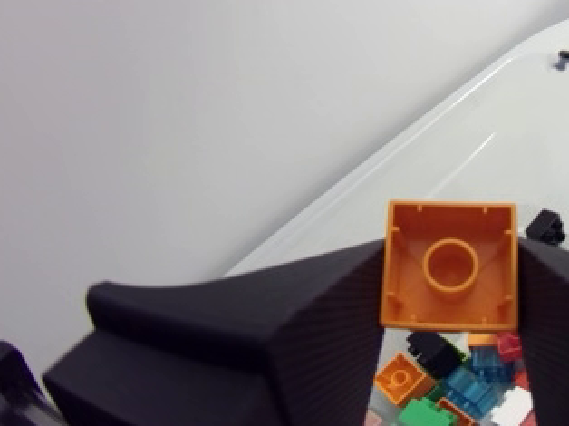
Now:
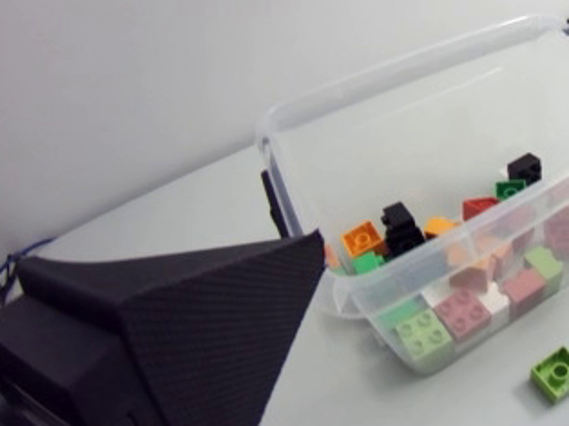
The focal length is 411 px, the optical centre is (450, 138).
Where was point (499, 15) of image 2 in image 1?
[443, 55]
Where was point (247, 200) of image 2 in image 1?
hidden
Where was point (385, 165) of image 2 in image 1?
hidden
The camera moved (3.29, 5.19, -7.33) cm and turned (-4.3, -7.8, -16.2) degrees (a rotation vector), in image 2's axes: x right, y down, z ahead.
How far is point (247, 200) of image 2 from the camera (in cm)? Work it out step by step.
In image 1: hidden, so can't triangulate
Estimated depth ≈ 46.8 cm
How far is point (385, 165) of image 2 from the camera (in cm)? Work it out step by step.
In image 1: hidden, so can't triangulate
Estimated depth ≈ 35.3 cm
